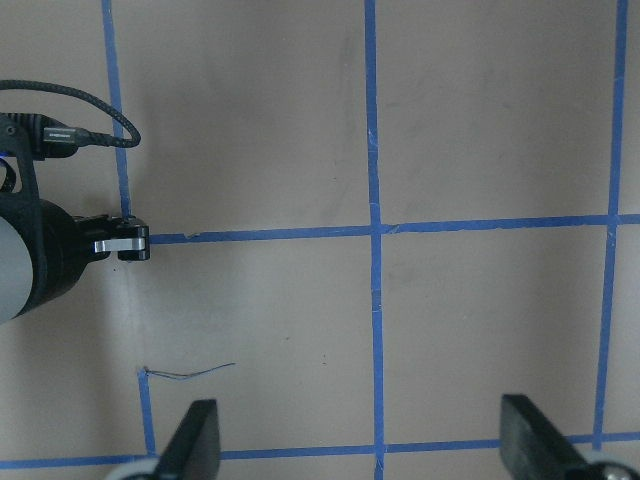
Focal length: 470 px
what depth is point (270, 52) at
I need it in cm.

43.5

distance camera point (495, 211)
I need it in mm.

462

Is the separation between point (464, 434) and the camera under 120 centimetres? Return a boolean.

true

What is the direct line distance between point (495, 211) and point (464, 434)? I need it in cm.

24.3

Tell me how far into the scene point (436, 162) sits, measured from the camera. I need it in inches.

17.9

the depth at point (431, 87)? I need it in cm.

44.2

